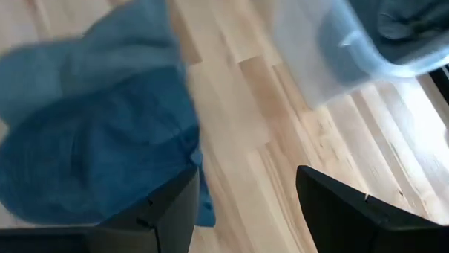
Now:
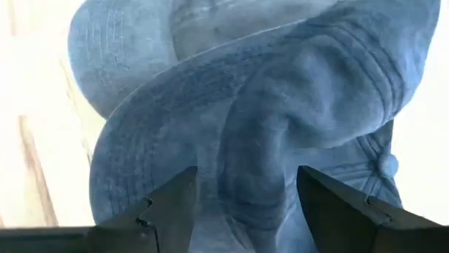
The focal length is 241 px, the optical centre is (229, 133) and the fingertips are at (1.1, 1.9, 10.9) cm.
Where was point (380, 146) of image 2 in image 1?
[191, 146]
